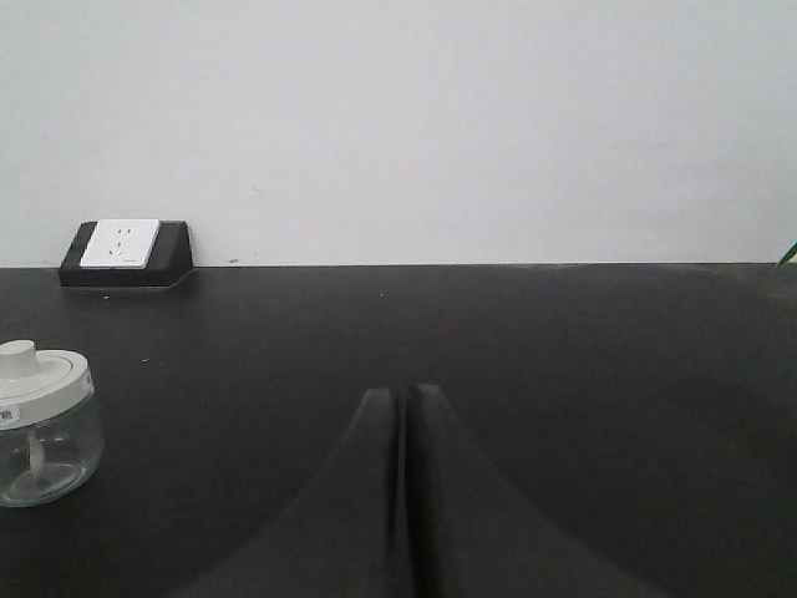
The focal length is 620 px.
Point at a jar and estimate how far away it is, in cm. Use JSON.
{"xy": [42, 425], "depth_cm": 38.2}
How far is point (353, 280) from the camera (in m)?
0.82
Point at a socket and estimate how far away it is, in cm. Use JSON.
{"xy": [122, 251], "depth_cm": 82.8}
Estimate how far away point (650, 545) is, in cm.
36.1
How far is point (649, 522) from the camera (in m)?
0.38
